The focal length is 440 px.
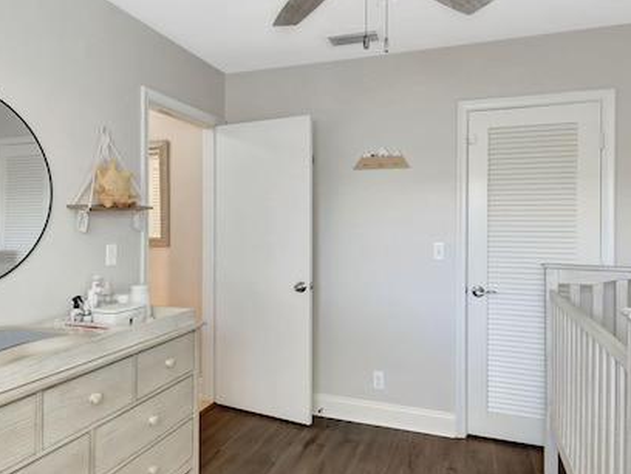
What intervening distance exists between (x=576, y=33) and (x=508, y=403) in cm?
223

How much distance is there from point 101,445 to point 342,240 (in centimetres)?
187

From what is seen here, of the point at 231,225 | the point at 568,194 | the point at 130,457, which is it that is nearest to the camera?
the point at 130,457

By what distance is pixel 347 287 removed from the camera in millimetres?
3084

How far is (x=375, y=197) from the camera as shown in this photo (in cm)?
299

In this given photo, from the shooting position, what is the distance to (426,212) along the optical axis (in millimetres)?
2872

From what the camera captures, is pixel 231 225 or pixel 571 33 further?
pixel 231 225

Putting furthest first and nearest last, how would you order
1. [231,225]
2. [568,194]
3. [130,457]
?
1. [231,225]
2. [568,194]
3. [130,457]

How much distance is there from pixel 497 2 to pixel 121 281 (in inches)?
94.1

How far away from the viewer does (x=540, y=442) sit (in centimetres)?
271

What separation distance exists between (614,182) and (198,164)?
9.03 ft

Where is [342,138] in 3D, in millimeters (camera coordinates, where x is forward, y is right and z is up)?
(3052, 186, 684)

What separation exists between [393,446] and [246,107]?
249cm

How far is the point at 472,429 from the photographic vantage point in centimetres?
284

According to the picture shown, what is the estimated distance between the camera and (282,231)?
2979 mm

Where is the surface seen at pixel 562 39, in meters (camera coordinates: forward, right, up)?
(2.56, 1.45, 1.16)

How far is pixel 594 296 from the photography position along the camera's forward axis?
2.38 m

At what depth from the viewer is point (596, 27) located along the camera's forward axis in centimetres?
249

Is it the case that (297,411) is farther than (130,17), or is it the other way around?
(297,411)

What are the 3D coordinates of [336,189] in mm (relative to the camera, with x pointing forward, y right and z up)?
(3089, 144, 333)

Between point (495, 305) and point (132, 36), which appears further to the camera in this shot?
point (495, 305)

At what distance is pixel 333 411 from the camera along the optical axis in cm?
313

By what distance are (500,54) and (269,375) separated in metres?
2.54
